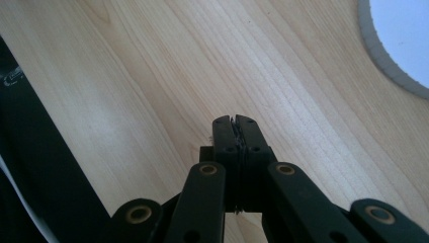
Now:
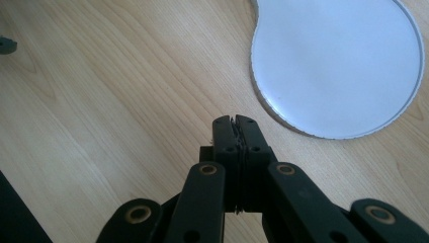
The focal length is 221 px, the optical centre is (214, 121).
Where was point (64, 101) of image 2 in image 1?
[120, 27]
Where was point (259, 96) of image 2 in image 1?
[368, 42]
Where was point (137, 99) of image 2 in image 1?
[210, 32]
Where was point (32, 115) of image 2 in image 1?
[82, 41]
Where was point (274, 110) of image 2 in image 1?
[392, 59]
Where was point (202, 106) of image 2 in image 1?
[292, 48]
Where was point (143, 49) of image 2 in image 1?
out of view
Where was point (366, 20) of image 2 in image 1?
out of view
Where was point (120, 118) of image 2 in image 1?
[187, 54]
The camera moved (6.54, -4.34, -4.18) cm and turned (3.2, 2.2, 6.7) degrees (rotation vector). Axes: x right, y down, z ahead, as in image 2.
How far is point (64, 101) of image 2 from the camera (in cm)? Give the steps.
In image 1: (120, 27)
Lens distortion: small
Without the rotation = (120, 27) rotated by (-3.2, -2.2, -6.7) degrees = (102, 52)
Disparity in y = 52 - 101 = -49 px
Pixels from centre = 52 - 121 = -69 px
Depth = (focal length * move down - pixels from centre * move ahead) / disparity = (221 * (-4.34) - (-69) * (-4.18)) / (-49) = (-959.14 - 288.42) / (-49) = -1247.56 / (-49) = 25.5 cm
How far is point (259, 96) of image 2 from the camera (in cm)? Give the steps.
In image 1: (368, 42)
Lens distortion: small
Without the rotation = (368, 42) rotated by (-3.2, -2.2, -6.7) degrees = (344, 41)
Disparity in x = 344 - 259 = 85 px
Pixels from centre = 344 - 214 = 130 px
Depth = (focal length * move right - pixels from centre * move ahead) / disparity = (221 * 6.54 - 130 * (-4.18)) / 85 = (1445.34 - (-543.4)) / 85 = 1988.74 / 85 = 23.4 cm
